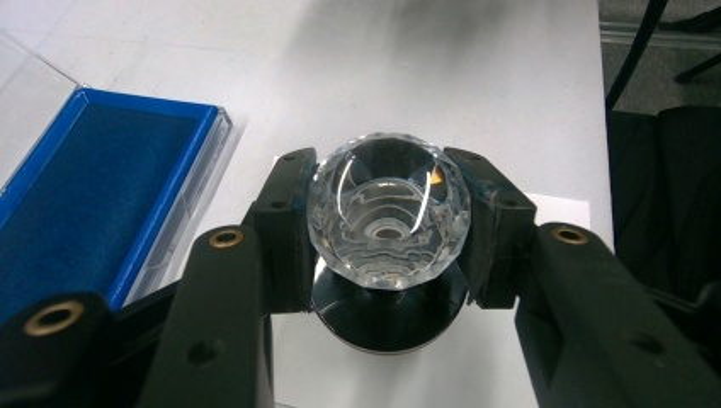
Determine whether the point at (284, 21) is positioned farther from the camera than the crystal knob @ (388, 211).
yes

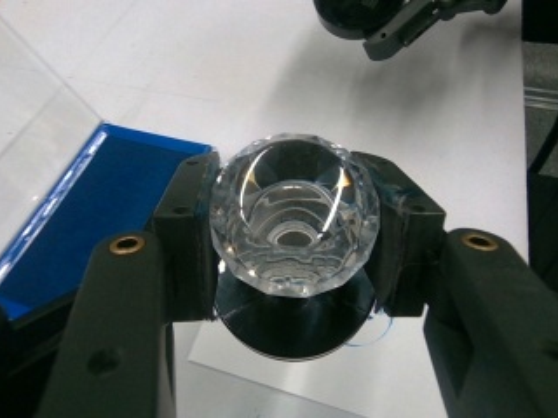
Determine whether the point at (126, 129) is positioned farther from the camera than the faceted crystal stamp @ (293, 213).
yes

